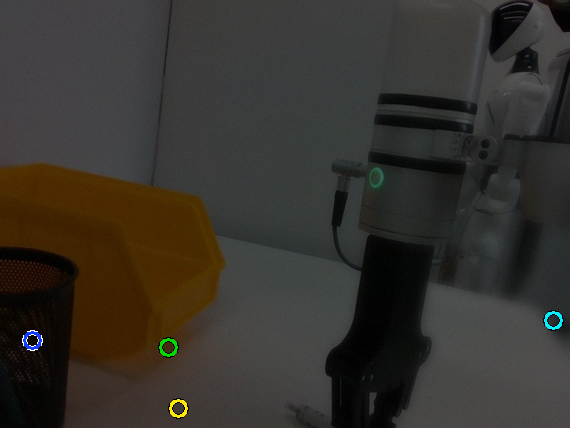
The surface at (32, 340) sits 30.2 cm from the camera.
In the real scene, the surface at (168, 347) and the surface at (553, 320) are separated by 185.7 cm, point to point.
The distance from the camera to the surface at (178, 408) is 39.0 cm.
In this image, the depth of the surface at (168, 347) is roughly 47.7 cm.
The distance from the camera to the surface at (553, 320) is 196.5 cm.
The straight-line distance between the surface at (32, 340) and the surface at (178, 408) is 12.9 cm.
